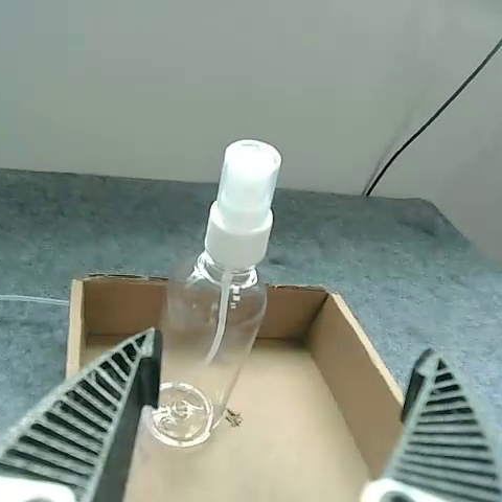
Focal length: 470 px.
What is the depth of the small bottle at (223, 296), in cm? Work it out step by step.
Physical size ~ 4.0 cm
Opposite edges: (172, 279), (265, 310)
Size in pixels = sqrt((265 - 172)**2 + (310 - 279)**2) = 98 px
Distance from the camera = focal length * physical size / size in pixels = 470 * 4.0 / 98 = 19.2 cm
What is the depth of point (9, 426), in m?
0.216
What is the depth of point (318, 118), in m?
0.459
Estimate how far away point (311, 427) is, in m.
0.250
